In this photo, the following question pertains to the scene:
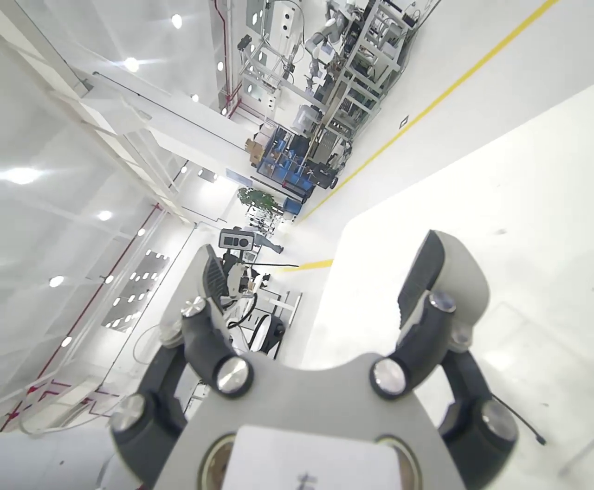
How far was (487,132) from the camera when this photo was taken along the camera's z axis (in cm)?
129.8

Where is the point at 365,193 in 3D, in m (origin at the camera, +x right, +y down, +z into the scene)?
(0.618, -0.439, 2.528)

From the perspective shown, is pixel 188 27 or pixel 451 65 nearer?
pixel 451 65

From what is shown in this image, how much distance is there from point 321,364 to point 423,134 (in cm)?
212.8

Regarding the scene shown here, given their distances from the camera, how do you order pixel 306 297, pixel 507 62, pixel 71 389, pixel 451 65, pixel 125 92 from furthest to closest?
pixel 71 389 > pixel 125 92 > pixel 306 297 > pixel 451 65 > pixel 507 62

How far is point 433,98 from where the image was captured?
2.052 metres

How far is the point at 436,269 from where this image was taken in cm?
8.0

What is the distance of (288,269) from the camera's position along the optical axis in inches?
164.81

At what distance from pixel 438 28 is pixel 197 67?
572.4 cm

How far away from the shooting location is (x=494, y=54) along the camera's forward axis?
5.060 ft

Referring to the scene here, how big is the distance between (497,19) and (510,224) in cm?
254.3

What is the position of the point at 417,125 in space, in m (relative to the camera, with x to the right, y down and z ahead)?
(1.051, -1.058, 2.103)

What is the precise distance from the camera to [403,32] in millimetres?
3337

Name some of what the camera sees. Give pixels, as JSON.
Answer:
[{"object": "loose tie", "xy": [519, 417]}, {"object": "zip tie", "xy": [276, 265]}]

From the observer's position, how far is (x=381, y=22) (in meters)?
3.383

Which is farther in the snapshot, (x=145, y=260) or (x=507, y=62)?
(x=145, y=260)

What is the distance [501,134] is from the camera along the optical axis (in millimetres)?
1210

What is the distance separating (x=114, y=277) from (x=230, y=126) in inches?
205.93
